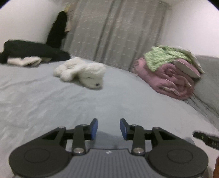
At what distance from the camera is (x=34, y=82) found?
32.4cm

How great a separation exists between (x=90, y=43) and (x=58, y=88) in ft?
6.615

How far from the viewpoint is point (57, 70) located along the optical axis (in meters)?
0.446

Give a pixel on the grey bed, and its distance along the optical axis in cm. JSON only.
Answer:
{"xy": [41, 95], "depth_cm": 26.6}

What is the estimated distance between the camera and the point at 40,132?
161 millimetres

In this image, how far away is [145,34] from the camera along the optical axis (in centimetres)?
191.5

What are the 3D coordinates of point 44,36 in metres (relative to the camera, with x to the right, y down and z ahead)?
(-1.336, -1.256, 1.552)

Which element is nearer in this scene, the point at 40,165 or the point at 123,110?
the point at 40,165

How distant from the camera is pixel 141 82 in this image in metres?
0.927

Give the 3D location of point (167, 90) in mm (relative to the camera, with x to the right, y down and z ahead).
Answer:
(534, -54, 821)

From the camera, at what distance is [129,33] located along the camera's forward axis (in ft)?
6.326

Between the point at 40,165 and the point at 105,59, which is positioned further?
the point at 105,59

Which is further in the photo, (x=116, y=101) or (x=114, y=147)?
(x=116, y=101)

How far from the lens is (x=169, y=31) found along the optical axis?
1719 millimetres

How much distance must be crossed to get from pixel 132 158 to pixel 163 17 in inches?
114.18

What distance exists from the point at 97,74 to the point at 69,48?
2.056m

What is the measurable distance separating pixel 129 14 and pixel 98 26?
30.47 inches

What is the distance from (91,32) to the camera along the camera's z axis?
6.213ft
